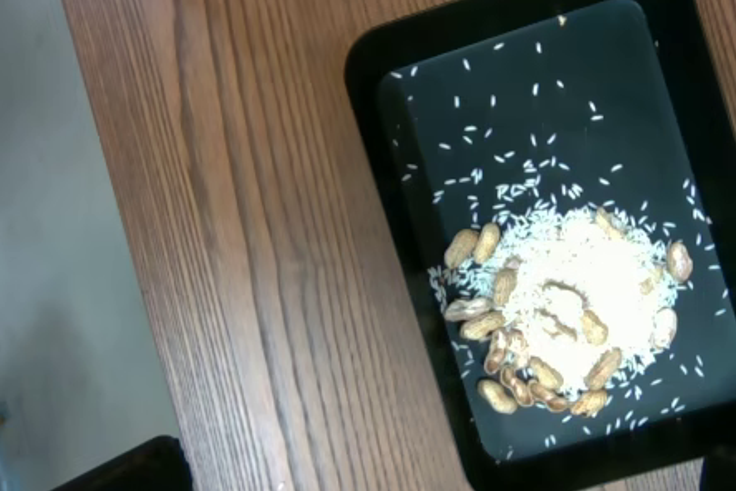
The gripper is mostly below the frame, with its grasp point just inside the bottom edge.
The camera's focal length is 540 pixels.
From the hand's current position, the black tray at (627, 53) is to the right.
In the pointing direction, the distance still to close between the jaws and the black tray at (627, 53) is 27 cm.
